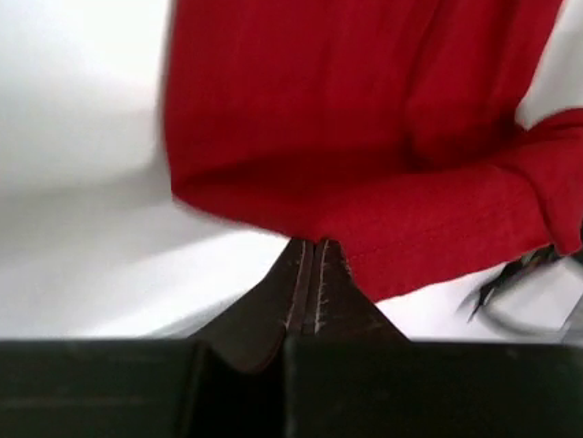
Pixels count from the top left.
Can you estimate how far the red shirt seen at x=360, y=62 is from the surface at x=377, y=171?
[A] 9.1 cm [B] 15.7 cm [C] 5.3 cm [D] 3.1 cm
[C] 5.3 cm
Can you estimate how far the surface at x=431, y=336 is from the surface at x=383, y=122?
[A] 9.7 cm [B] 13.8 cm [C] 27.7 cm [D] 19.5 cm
[C] 27.7 cm
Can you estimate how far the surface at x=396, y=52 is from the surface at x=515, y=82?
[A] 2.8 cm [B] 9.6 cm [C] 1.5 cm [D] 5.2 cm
[B] 9.6 cm
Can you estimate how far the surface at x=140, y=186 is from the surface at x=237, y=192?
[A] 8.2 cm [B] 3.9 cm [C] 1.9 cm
[B] 3.9 cm
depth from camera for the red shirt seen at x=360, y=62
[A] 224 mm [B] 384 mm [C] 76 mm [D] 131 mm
[A] 224 mm
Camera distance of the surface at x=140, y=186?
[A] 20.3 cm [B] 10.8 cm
[A] 20.3 cm
